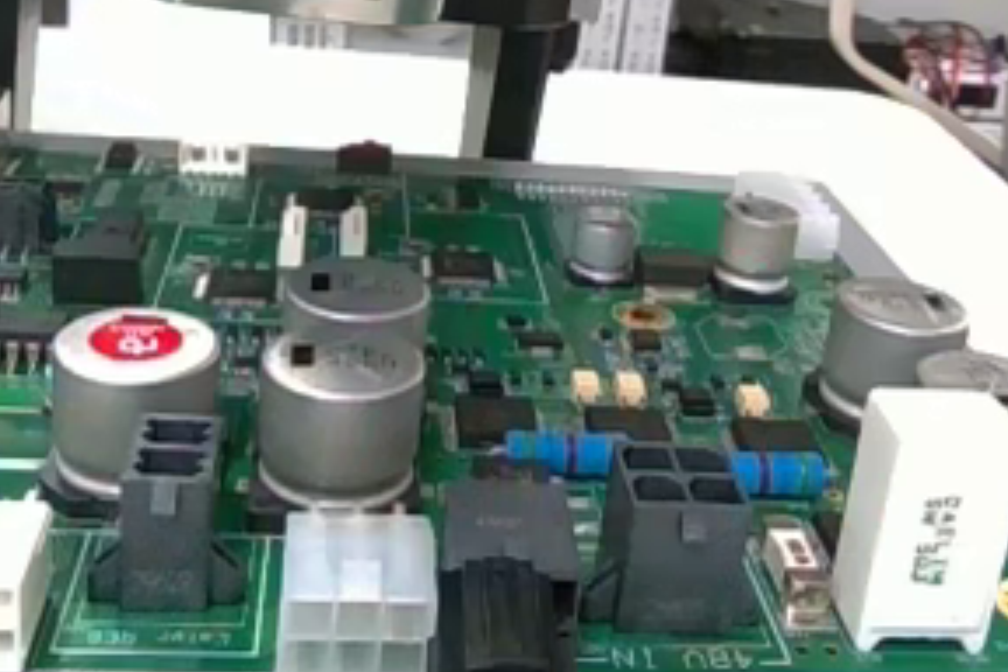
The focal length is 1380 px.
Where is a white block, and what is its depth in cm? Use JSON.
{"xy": [936, 505], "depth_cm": 14.8}
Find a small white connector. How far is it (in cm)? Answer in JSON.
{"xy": [358, 607], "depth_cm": 13.5}
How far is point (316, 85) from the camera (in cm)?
79.8
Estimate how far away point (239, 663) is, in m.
0.139
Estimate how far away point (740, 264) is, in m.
0.238
